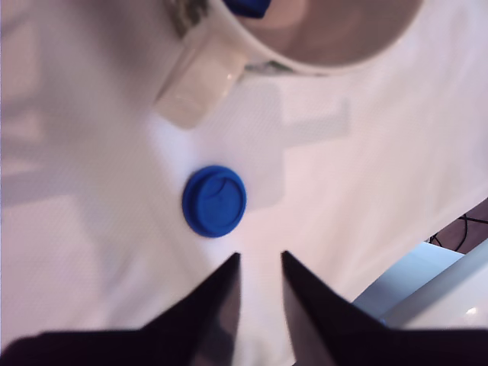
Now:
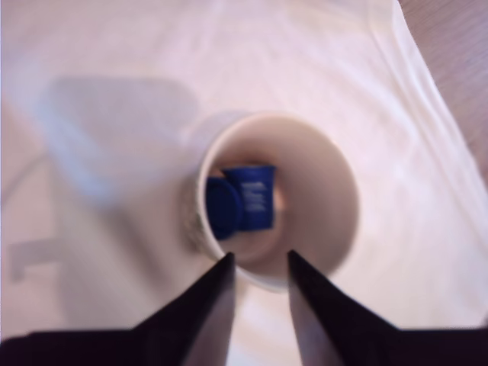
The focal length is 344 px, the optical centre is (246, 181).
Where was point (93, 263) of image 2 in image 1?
[43, 47]
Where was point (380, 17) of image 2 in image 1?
out of view
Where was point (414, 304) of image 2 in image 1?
[417, 167]
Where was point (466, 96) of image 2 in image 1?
out of view
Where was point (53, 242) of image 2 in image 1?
out of view
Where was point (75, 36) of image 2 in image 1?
out of view
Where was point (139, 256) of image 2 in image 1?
[105, 50]
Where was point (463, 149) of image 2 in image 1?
out of view
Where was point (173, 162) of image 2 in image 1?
out of view
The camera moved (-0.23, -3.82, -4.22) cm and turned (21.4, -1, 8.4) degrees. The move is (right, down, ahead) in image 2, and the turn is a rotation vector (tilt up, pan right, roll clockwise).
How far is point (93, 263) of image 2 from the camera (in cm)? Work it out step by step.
Same point in image 1: (43, 47)
Lens distortion: small
Corrected for the turn = (43, 47) rotated by (-21.4, 1, -8.4) degrees = (55, 210)
Disparity in y = 210 - 263 = -53 px
Pixels from centre = 210 - 181 = 29 px
Depth = (focal length * move down - pixels from centre * move ahead) / disparity = (344 * (-3.82) - 29 * (-4.22)) / (-53) = (-1314.08 - (-122.38)) / (-53) = -1191.7 / (-53) = 22.5 cm
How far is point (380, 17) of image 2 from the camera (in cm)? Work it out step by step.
Same point in image 1: out of view, so can't triangulate
Depth ≈ 37.3 cm
